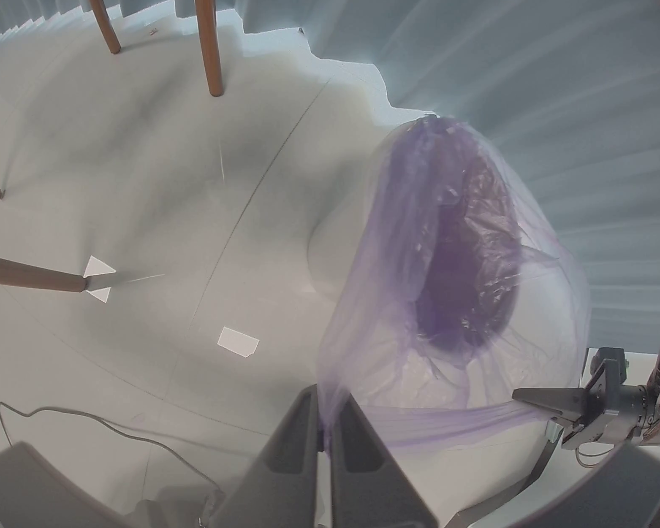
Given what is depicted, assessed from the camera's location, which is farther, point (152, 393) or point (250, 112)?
point (250, 112)

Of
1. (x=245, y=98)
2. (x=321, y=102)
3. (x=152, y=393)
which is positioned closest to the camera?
(x=152, y=393)

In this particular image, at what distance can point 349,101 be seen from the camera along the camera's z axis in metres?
0.424

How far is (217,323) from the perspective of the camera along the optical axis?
31.5 centimetres

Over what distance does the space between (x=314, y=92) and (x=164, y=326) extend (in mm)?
530

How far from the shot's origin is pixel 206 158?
320 millimetres

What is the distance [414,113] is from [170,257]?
64.1 centimetres

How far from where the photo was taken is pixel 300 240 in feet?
1.216

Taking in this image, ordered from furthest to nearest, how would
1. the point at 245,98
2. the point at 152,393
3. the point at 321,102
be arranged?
1. the point at 321,102
2. the point at 245,98
3. the point at 152,393

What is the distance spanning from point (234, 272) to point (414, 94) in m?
0.513

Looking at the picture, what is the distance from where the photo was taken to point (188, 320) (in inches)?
11.74

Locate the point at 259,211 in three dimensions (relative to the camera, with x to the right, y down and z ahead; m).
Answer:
(-0.115, -0.087, 0.348)

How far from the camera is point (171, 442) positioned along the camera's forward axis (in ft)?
0.848

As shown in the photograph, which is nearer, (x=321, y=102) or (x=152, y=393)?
(x=152, y=393)

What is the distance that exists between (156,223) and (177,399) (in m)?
0.294

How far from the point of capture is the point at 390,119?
1.514 ft

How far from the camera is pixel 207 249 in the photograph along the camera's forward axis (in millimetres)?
316

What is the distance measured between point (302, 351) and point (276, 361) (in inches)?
1.88

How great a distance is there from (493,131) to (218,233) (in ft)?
1.971

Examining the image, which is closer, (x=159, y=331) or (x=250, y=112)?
(x=159, y=331)

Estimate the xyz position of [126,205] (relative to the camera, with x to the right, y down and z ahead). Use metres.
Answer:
(-0.333, -0.100, 0.270)

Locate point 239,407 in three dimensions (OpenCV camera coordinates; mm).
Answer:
(-153, 245, 312)

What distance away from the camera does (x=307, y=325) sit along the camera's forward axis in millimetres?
366
